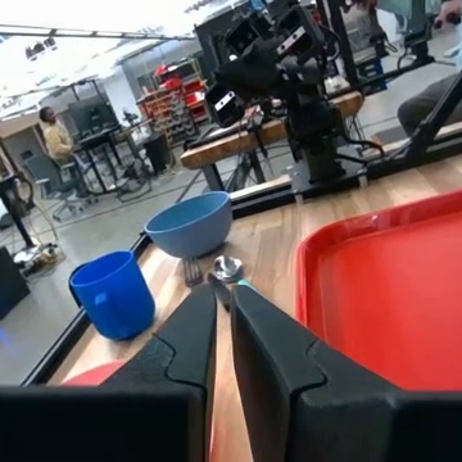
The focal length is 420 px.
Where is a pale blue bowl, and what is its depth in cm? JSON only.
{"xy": [189, 230], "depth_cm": 64.9}
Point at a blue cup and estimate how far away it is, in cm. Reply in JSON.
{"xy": [108, 284], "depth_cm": 50.2}
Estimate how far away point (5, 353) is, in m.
2.793
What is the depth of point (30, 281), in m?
4.087
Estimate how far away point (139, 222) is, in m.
4.039
